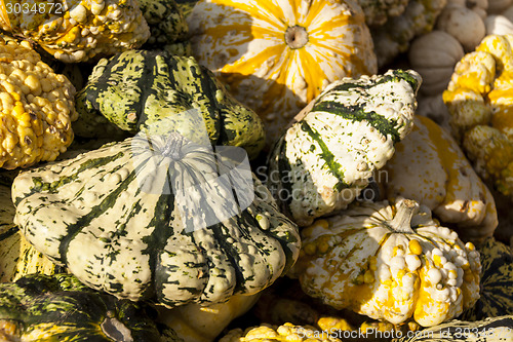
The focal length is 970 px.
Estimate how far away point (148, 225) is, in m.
0.443
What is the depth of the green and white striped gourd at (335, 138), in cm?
49.6
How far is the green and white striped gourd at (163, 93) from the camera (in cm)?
48.9
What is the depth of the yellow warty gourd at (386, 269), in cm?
49.3
